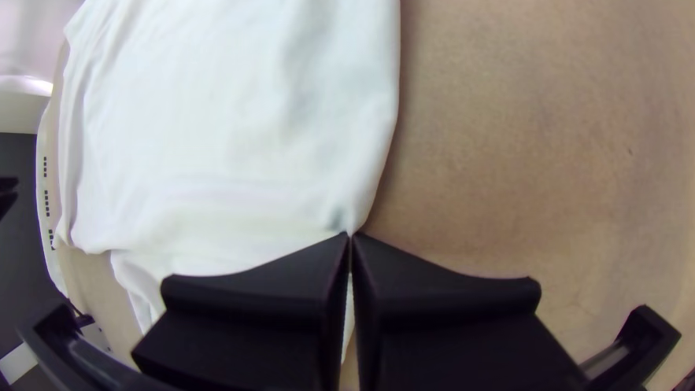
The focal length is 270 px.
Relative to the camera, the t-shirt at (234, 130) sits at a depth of 13 cm.
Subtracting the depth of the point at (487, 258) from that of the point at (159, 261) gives 6 cm.
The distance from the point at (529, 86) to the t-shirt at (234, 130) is 14 cm.
